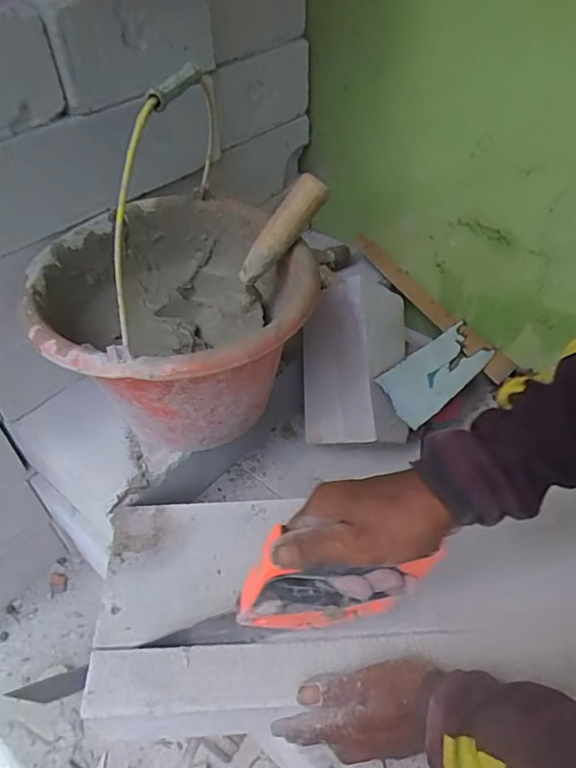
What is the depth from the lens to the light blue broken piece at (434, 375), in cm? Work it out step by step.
Edge pixels: (401, 419), (493, 350)
Actual span across the view ≈ 15.2 cm
Span in the image = sqrt((493 - 401)^2 + (419 - 350)^2) = 115 px
Focal length ≈ 530 px
Distance from the camera = focal length * actual span / span in the image = 530 * 15.2 / 115 = 70.1 cm
